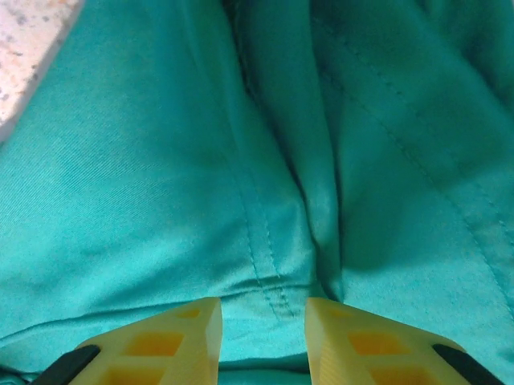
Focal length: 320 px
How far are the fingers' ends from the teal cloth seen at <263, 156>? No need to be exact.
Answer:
5 centimeters
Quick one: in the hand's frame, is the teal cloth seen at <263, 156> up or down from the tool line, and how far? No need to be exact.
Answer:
up 5 centimeters
